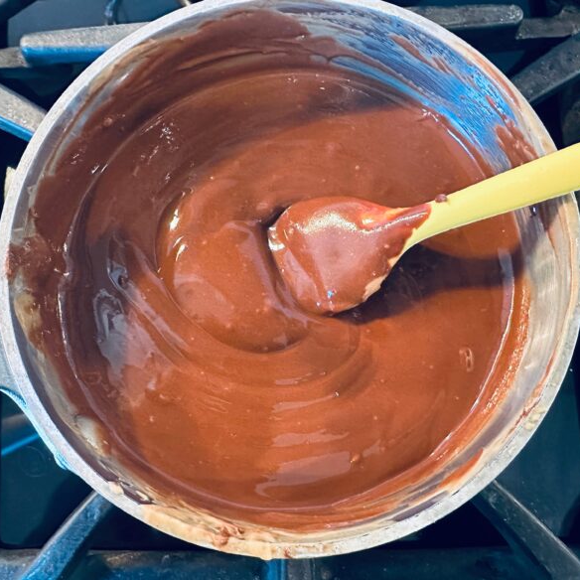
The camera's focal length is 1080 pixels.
Prompt: Looking at the picture, what's the actual width of the melted chocolate at pixel x=223, y=300? Measure in m. Number only.
Response: 0.170

Prompt: Camera-to-melted chocolate at pixel x=223, y=300 range? Measure in m. Number only.
Response: 0.372

